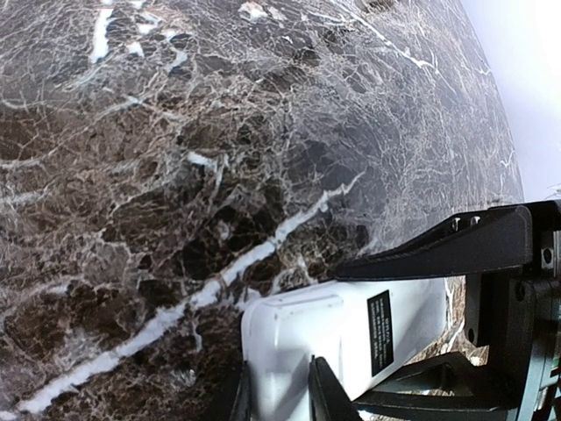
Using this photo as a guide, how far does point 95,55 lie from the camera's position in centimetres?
8.2

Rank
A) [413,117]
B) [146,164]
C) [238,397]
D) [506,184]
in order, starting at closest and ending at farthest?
[238,397] → [146,164] → [413,117] → [506,184]

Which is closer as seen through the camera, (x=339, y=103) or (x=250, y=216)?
(x=250, y=216)

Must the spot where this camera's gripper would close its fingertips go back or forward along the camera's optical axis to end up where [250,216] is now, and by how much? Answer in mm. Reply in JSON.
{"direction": "forward", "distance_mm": 18}

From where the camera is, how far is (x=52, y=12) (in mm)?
72

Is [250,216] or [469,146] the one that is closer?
[250,216]

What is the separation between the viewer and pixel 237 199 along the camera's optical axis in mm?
108

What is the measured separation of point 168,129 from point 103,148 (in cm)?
2.3

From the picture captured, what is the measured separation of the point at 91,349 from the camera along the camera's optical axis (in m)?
0.07

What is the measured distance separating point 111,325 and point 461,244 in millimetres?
117

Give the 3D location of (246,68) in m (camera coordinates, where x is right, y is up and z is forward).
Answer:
(-0.011, 0.060, 0.117)

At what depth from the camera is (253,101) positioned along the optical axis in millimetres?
117

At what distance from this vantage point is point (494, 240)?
8.3cm

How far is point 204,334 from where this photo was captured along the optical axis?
0.10m

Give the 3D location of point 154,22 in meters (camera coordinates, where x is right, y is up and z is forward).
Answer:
(-0.046, 0.074, 0.095)

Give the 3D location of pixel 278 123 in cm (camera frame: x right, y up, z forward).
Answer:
(0.2, 3.7, 12.3)

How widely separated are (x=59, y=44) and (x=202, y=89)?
0.187 feet

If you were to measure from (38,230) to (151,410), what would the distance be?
0.07 m

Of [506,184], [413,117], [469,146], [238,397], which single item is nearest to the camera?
[238,397]

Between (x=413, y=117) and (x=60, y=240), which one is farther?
(x=413, y=117)

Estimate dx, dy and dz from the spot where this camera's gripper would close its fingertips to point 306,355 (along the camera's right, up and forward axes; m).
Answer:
(0.009, 0.006, 0.000)

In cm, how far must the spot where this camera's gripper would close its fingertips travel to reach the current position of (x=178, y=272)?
4.8

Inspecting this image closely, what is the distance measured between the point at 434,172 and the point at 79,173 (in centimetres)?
21.9

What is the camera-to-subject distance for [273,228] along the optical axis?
115mm

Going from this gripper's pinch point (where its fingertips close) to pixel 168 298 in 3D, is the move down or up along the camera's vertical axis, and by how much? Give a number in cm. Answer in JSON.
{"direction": "up", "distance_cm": 2.6}

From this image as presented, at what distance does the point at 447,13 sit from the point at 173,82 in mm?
475

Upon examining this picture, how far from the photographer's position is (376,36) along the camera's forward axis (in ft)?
0.60
